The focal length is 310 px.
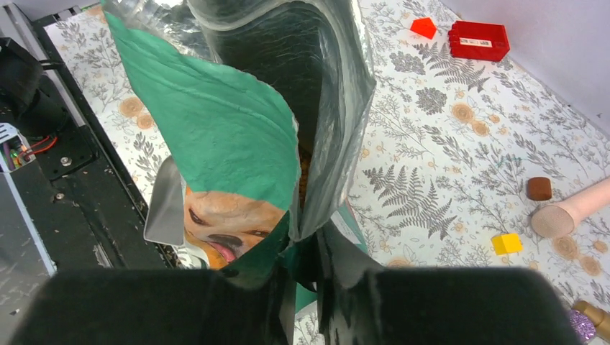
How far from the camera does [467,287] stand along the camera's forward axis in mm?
32

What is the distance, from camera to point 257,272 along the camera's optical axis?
7.4 centimetres

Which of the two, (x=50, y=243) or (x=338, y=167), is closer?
(x=338, y=167)

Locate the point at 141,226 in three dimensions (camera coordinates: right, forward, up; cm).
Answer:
(-23.9, 44.4, -7.3)

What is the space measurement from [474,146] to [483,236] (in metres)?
0.156

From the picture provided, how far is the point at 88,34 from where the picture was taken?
0.578 metres

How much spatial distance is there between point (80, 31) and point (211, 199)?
0.635 metres

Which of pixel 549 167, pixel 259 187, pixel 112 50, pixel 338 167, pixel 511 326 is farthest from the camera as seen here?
pixel 112 50

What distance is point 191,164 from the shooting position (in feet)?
0.479

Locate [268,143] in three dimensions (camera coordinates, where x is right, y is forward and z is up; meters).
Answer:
(-0.016, 0.130, 0.014)

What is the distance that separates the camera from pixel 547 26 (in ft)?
1.811

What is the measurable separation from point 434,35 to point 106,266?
698 mm

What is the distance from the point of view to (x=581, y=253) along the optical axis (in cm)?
46.6

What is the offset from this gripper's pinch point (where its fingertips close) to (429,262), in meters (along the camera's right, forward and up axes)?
(0.176, 0.299, -0.107)

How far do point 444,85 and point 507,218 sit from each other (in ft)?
0.853

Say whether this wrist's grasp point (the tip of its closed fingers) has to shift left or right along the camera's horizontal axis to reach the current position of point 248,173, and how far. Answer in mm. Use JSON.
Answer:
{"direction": "left", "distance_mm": 27}

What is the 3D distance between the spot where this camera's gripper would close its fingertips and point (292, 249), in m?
0.047

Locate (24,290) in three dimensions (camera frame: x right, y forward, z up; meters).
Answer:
(-0.369, 0.401, -0.149)

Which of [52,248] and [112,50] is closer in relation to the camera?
[52,248]

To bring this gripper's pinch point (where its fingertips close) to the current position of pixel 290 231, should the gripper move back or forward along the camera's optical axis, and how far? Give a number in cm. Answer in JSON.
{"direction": "back", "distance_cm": 4.5}

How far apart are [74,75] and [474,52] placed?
0.737m

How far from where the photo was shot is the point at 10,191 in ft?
1.487

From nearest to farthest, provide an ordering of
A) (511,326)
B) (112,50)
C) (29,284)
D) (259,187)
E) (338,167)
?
(511,326) < (338,167) < (259,187) < (29,284) < (112,50)

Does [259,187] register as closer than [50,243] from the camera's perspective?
Yes

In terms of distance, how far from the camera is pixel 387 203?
0.480 meters

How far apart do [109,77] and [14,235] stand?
0.286 metres

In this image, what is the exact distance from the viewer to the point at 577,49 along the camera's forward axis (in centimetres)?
53.7
